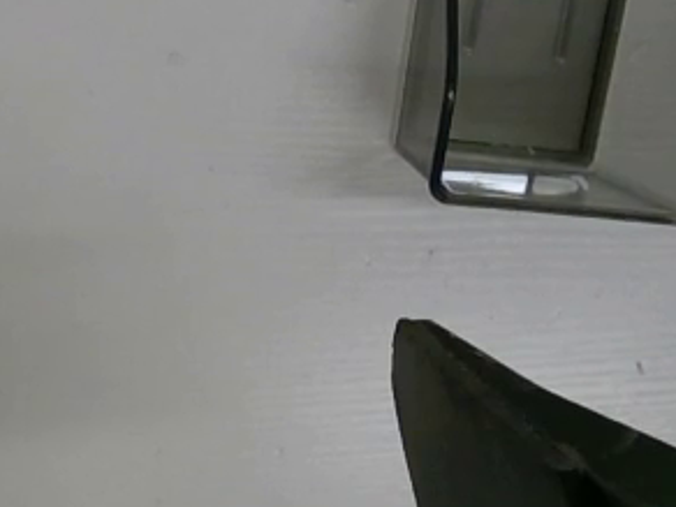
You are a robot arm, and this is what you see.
Report the depth value at the point at (232,221). Use cm. 32 centimetres
Could you tell me how far apart the point at (65,82) and the point at (394,181) really are? Use cm. 12 centimetres
For this image, determine the depth of the point at (406,128). Use cm. 32 centimetres
Distance of the point at (65,82) from the lens? Use cm. 30 centimetres
What's the depth to the point at (130,82)? Use cm. 30 centimetres
camera to the point at (623,272) distance pls
Use cm. 35 centimetres
